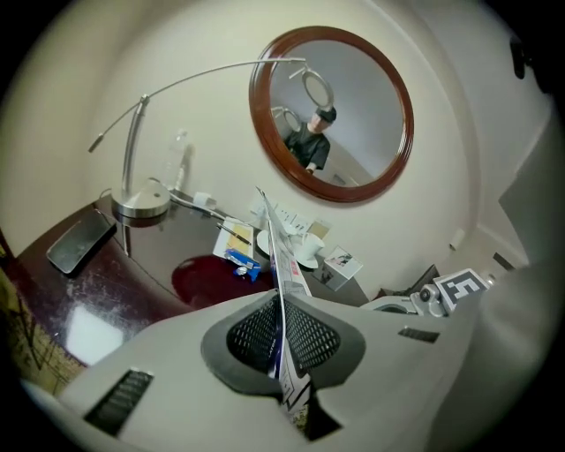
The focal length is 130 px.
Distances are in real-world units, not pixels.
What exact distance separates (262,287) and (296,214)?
34.2 cm

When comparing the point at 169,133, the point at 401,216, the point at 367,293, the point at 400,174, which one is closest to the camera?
the point at 169,133

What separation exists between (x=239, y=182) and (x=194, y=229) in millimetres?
242

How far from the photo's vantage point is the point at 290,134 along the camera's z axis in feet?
1.38

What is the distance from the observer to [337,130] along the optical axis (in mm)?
431

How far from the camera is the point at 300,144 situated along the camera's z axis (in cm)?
44.1

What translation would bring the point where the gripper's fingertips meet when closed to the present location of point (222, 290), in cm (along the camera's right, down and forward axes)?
(-13.2, 9.1, 14.5)

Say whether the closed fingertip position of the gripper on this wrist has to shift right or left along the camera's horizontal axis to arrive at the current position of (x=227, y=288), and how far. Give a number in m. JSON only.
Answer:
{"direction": "left", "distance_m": 0.123}

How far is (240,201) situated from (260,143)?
23.3cm

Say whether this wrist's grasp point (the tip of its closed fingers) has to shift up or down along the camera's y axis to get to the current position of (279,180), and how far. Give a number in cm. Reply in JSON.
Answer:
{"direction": "up", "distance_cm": 21.7}

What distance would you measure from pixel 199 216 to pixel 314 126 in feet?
1.70

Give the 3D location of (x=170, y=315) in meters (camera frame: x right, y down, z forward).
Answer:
(-0.179, 0.153, 0.156)

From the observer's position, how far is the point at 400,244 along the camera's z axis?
77.9 cm

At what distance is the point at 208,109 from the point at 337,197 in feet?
1.98

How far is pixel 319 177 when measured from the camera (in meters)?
0.50

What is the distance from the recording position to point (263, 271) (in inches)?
14.64

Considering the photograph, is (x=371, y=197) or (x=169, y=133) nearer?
(x=169, y=133)

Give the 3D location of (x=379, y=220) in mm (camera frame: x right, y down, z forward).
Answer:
(564, -14, 656)

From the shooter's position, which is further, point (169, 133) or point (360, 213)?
point (360, 213)

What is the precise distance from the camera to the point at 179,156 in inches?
14.89

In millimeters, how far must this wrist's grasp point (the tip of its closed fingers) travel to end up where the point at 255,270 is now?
236

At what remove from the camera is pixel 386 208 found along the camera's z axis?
62.8cm

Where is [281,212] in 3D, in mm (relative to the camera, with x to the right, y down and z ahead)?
(6, -44, 557)

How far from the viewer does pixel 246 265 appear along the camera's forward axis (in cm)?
31.7

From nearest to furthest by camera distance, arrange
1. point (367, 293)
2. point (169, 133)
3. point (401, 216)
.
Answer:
point (169, 133) → point (401, 216) → point (367, 293)

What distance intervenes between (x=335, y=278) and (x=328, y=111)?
0.70 m
